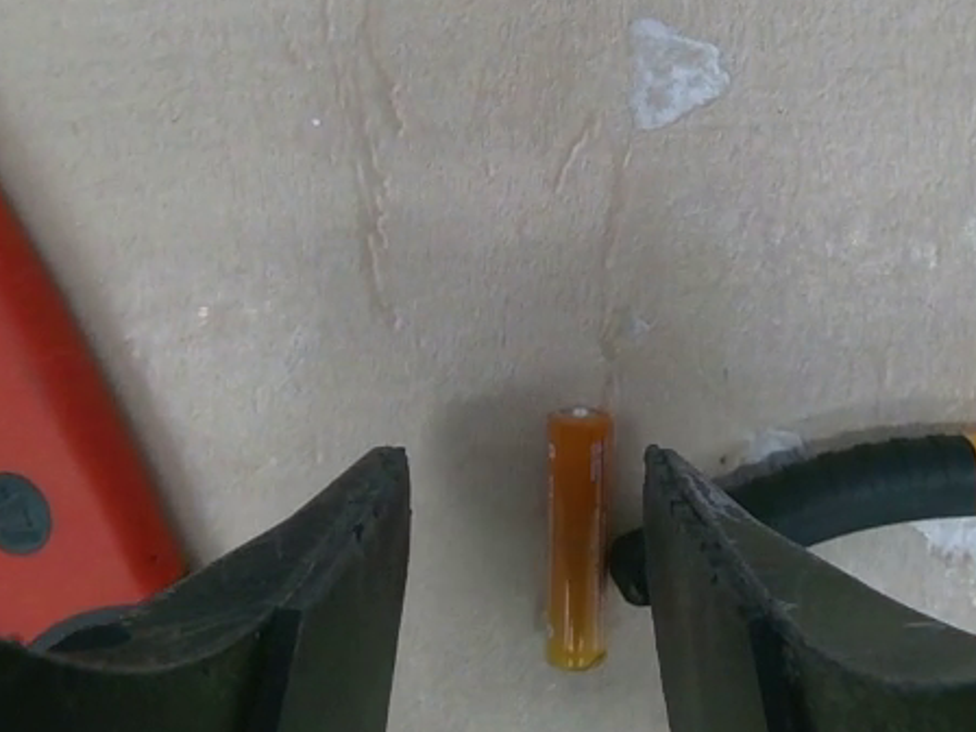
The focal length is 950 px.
How much approach distance remains between the fingertips and the orange battery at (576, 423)? 1 cm along the approach axis.
Is the gripper pointing at the orange battery tightly enough, meaning within 2 cm? (yes/no) Yes.
